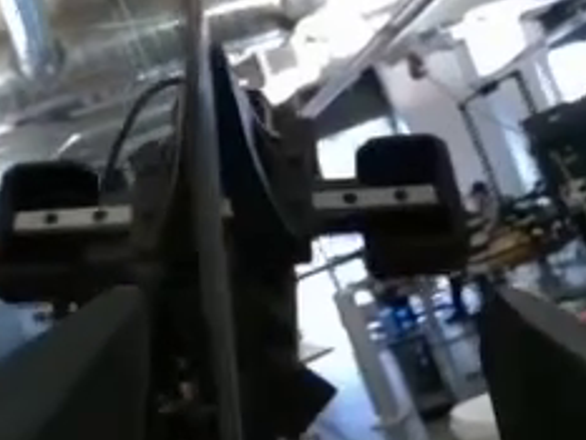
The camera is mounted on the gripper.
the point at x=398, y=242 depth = 323 mm
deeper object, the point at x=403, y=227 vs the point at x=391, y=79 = The point at x=391, y=79
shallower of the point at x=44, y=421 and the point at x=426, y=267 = The point at x=44, y=421
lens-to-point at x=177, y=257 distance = 306 mm
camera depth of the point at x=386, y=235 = 329 mm
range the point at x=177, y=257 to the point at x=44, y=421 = 237 mm
